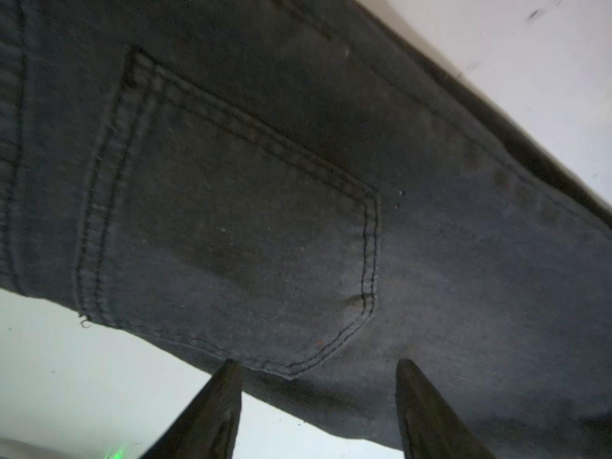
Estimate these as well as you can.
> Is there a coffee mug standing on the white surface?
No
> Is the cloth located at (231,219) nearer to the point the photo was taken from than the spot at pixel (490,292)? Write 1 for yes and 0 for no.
1
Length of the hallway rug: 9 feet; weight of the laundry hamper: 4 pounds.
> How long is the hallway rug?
9 feet
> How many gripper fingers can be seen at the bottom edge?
Two
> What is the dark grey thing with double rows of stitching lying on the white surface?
A pair of jeans
